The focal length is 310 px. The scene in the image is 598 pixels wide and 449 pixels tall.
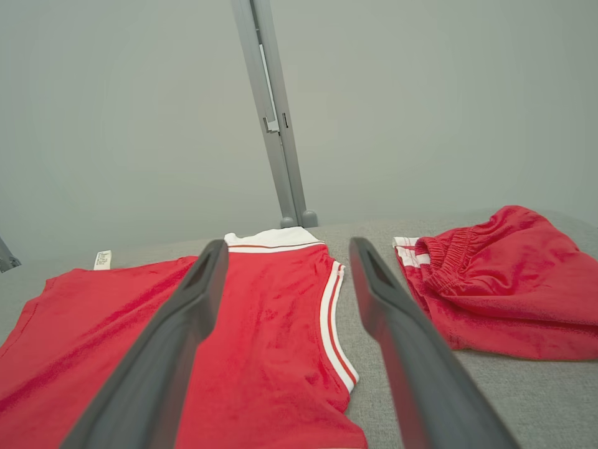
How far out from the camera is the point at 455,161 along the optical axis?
735mm

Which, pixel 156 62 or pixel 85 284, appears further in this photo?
pixel 156 62

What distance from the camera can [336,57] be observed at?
25.22 inches

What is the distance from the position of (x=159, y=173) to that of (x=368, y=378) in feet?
2.326

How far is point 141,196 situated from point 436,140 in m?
0.749

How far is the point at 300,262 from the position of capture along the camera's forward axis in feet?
1.272

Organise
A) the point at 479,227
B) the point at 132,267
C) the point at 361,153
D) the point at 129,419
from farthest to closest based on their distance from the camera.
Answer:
the point at 361,153 > the point at 132,267 > the point at 479,227 > the point at 129,419

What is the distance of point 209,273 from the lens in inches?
3.42

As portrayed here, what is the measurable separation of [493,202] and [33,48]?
45.17 inches

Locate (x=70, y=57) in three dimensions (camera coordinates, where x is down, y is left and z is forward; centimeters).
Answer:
(-38.0, 51.6, 63.8)

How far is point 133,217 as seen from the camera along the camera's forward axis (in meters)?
0.826

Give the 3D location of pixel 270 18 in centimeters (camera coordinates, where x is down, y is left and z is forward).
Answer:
(-41.8, 5.7, 60.9)

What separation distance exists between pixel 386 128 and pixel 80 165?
779 millimetres

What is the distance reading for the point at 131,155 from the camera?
2.433 ft

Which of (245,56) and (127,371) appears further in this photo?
(245,56)

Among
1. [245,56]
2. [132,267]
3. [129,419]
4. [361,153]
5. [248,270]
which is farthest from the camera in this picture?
[361,153]

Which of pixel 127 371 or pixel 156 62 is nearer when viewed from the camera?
pixel 127 371

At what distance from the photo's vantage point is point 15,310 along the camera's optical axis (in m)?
0.410

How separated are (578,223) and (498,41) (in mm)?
418

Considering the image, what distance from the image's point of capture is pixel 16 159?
75.8 centimetres

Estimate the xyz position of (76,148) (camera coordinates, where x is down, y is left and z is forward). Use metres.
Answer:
(-0.195, 0.573, 0.738)

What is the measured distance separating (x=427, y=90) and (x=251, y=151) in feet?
1.334

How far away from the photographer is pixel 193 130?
707 mm
